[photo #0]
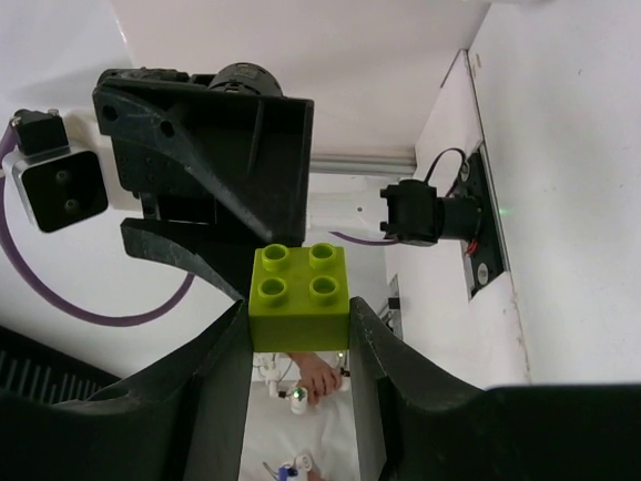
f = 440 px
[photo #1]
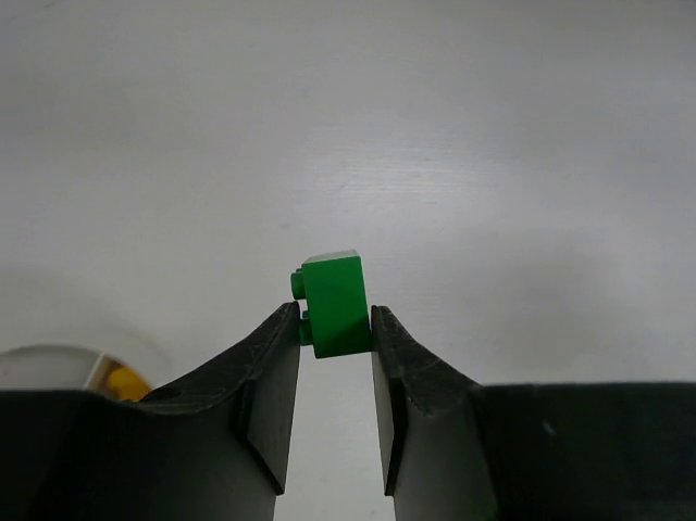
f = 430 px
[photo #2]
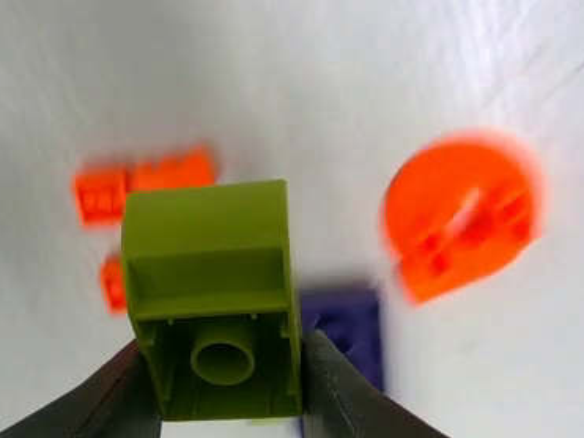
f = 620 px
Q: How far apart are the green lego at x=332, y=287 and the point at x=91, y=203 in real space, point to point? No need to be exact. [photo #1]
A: About 293 millimetres.
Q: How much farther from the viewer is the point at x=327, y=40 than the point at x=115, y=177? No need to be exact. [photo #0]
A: About 448 millimetres.
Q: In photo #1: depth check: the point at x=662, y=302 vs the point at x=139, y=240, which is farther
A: The point at x=662, y=302.
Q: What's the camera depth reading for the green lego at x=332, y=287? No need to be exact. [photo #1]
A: About 147 millimetres.
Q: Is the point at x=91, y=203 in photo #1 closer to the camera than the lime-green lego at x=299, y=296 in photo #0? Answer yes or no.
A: No.
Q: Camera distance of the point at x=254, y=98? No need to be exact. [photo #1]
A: About 382 millimetres.
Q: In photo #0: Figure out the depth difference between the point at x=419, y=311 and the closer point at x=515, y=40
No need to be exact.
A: About 361 millimetres.
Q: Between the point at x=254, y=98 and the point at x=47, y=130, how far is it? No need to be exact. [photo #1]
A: About 168 millimetres.
